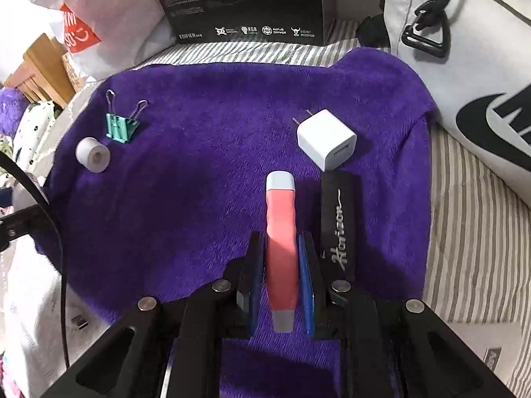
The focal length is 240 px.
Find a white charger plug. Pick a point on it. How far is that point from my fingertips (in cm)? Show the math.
Where the fingertips would meet: at (283, 244), depth ≈ 12.9 cm
White charger plug: at (328, 141), depth ≈ 14.1 cm
Ahead = object depth - fingertip depth = 14.1 - 12.9 = 1.2 cm
Right of the fingertips ≈ 2.7 cm
Down from the fingertips ≈ -5.8 cm
Distance = √(ahead² + right² + down²) = √(1.2² + 2.7² + (-5.8)²) = 6.5 cm
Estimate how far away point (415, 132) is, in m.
0.13
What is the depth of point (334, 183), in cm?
14.4
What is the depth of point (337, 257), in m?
0.12
